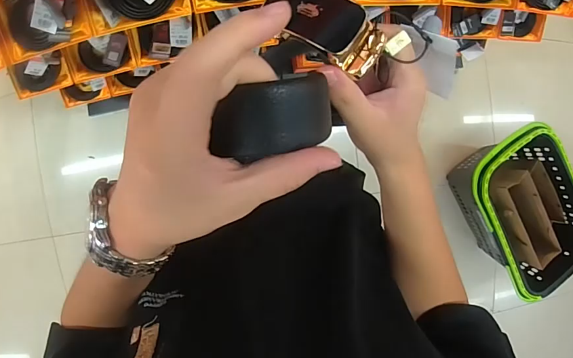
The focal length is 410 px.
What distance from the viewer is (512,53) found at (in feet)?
4.741

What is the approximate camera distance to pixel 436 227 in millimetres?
355

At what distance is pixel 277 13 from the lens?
0.140 metres

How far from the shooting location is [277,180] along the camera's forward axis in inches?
7.47

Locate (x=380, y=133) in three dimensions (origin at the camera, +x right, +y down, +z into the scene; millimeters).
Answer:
(67, -34, 285)

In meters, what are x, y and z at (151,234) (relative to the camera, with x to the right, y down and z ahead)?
(-0.070, 0.028, 0.202)

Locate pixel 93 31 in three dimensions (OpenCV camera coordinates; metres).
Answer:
(-0.280, -0.228, 0.526)

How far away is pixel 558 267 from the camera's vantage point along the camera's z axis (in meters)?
1.143

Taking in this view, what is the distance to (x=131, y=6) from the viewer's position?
0.518 meters

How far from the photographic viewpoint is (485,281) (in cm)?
155.5

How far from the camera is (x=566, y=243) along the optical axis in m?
1.163

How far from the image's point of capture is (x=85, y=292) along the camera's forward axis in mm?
292
